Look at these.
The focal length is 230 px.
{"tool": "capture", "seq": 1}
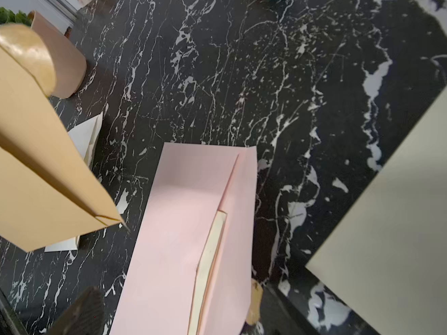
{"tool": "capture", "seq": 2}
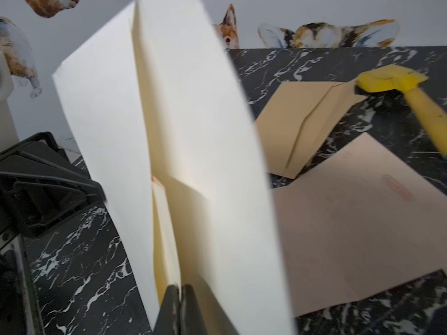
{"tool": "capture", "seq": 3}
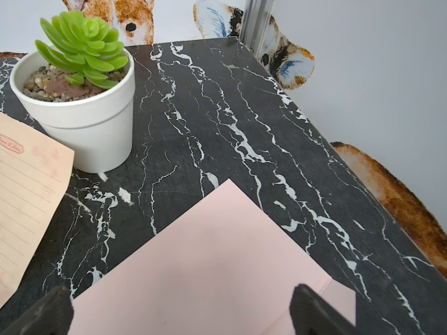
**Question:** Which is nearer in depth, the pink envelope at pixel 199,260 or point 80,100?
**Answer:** point 80,100

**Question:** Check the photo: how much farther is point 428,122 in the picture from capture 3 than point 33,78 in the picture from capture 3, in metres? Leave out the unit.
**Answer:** 0.107

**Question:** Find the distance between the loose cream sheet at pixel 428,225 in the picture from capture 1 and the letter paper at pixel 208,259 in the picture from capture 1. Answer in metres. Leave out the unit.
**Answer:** 0.148

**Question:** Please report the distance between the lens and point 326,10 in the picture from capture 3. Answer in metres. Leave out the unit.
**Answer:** 0.339

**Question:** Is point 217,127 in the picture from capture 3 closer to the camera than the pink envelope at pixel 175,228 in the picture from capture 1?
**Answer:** No

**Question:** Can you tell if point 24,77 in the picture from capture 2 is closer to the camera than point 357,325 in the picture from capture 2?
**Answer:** No

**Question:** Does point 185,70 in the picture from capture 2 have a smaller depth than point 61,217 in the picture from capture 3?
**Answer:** Yes

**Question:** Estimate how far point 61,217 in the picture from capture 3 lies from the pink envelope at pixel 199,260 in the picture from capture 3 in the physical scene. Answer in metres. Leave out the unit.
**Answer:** 0.122

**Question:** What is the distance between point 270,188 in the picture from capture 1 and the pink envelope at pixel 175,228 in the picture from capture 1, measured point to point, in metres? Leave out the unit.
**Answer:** 0.103

